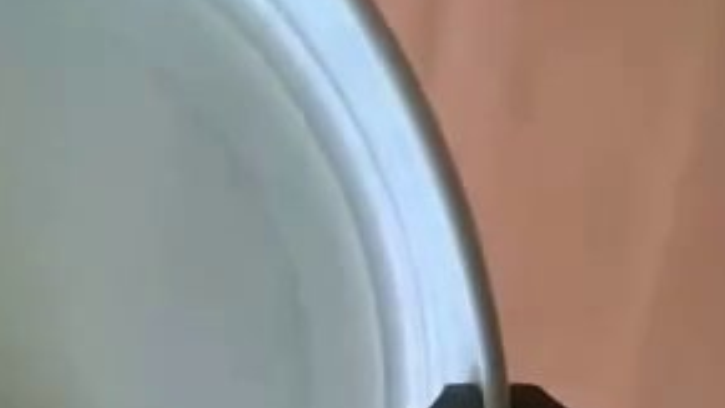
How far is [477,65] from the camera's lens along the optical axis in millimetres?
272

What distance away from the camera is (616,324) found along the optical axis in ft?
0.78

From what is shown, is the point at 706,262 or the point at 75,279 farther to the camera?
the point at 706,262

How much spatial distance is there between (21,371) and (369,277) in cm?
7.5

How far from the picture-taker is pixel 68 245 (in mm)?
141

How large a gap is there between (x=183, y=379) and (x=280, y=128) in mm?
47

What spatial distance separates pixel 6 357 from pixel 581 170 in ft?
0.56

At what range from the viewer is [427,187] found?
0.10 metres

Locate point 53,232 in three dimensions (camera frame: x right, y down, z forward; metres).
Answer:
(-0.052, 0.005, 0.142)

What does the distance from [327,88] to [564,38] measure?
16.6 centimetres

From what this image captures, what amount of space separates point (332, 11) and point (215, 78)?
0.090 feet

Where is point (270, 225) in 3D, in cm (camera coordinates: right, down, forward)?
(-1.4, 0.3, 12.4)

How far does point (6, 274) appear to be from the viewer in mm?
147

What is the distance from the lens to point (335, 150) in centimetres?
11.3

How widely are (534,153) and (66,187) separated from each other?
158mm

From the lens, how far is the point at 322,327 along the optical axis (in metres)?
0.12

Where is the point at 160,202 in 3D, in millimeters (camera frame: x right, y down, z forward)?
(-32, 0, 133)

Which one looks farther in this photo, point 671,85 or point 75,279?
point 671,85

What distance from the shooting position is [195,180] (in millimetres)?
129

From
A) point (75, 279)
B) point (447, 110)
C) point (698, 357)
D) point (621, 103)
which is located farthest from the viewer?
point (447, 110)

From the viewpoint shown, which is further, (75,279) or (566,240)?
(566,240)

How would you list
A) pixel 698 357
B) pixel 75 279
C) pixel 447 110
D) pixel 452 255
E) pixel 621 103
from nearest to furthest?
pixel 452 255 < pixel 75 279 < pixel 698 357 < pixel 621 103 < pixel 447 110

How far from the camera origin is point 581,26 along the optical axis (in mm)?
253
